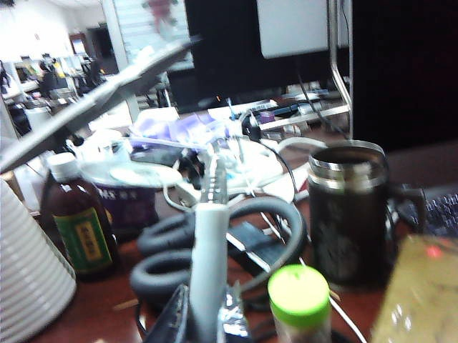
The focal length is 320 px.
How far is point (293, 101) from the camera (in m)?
1.139
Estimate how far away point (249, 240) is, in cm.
43.5
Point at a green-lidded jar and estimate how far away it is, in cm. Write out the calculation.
Position in the image: (300, 304)
Edge pixels: (270, 303), (330, 303)
Apparent size = 330 - 270 = 60 px
True size ~ 4.9 cm
Distance = focal length * true size / apparent size = 320 * 4.9 / 60 = 26.1 cm
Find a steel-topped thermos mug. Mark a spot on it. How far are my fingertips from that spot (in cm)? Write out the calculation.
Where the fingertips would meet: pixel (202, 297), depth ~ 9.6 cm
Steel-topped thermos mug: pixel (347, 210), depth ~ 32.9 cm
Forward = object depth - fingertip depth = 32.9 - 9.6 = 23.3 cm
Right of the fingertips ~ 12.4 cm
Down from the fingertips ~ 0.3 cm
Distance = sqrt(forward**2 + right**2 + down**2) = sqrt(23.3**2 + 12.4**2 + 0.3**2) = 26.4 cm
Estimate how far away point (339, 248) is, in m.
0.349
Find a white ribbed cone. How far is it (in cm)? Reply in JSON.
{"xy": [28, 274], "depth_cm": 37.5}
